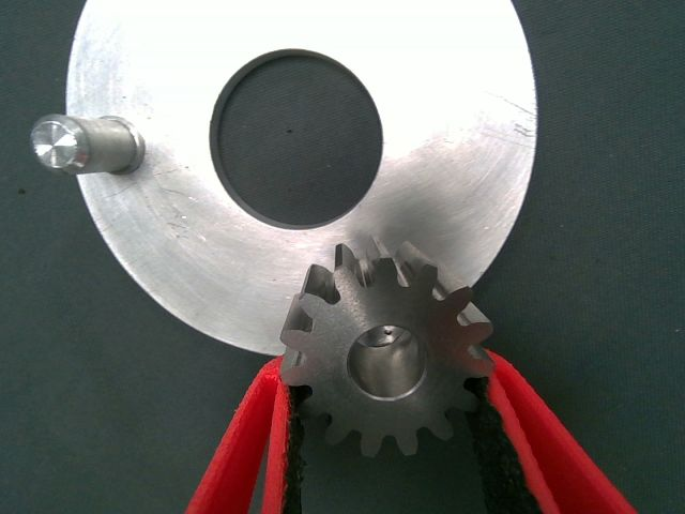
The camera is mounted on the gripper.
### distance from camera to point 493,57, in cm? Leave out the unit.
11.2

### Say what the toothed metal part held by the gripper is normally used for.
Transmitting rotation between machine parts

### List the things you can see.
Metal gear, round metal plate with a hole and a peg, red gripper fingers, dark surface

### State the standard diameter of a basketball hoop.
18 inches (about 46 cm)

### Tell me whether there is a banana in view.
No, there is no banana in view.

### How long would a straight line from point 549,481 to the plate @ 450,140 be, in cm? Leave out the unit.
8.7

### Point 377,178 and point 549,481: which is further from the camera?
point 377,178

